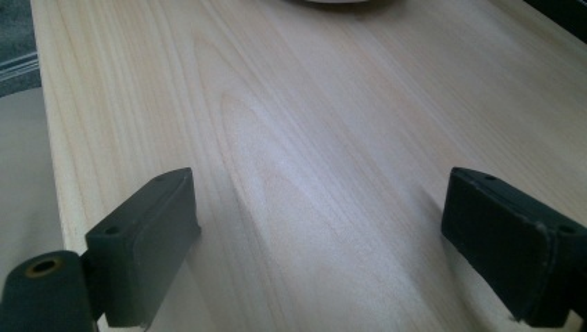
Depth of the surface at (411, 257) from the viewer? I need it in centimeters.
9.6

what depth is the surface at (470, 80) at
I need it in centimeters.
13.1

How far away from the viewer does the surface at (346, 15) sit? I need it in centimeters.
15.4

